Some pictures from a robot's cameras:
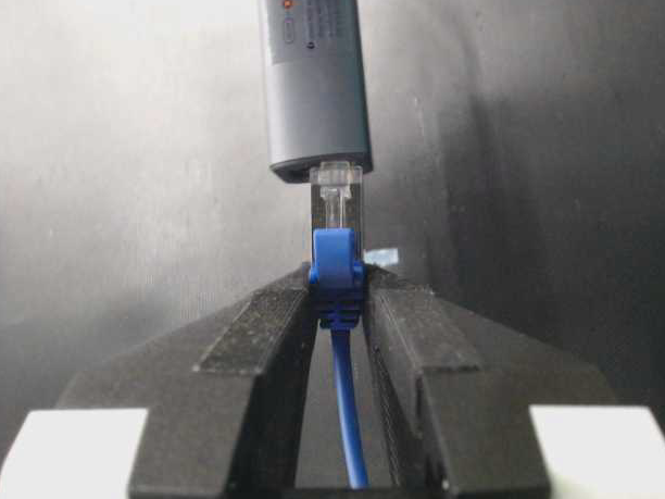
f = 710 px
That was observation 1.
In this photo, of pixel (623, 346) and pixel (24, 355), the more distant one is pixel (24, 355).
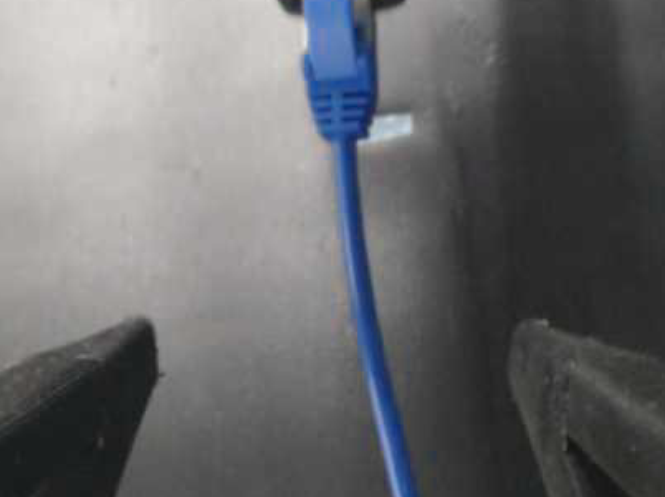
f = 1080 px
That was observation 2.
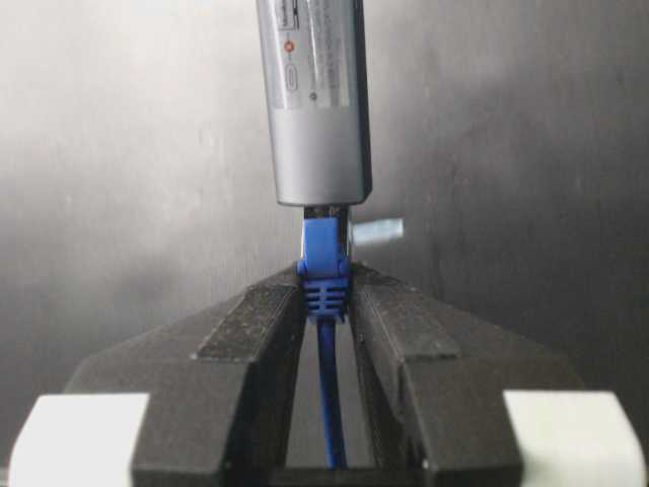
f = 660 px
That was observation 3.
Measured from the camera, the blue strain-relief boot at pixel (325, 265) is 136 mm away.
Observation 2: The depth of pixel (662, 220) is 192 mm.
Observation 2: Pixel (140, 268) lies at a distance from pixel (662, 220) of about 98 mm.
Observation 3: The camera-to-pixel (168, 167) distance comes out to 196 mm.
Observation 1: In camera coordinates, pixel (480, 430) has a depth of 73 mm.
